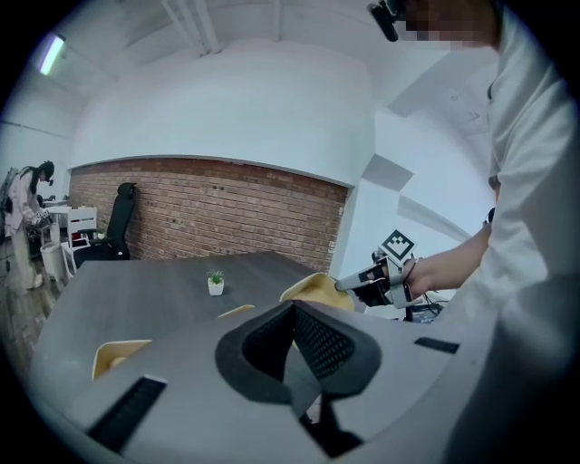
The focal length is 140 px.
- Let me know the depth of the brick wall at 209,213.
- It's 1089 millimeters away.
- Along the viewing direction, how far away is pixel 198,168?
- Roughly 1029 millimeters from the viewpoint.
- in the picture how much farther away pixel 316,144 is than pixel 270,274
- Pixel 316,144 is 234 millimeters farther back.
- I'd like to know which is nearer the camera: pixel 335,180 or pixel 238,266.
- Pixel 238,266 is closest.
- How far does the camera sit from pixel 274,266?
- It's about 813 millimeters away.
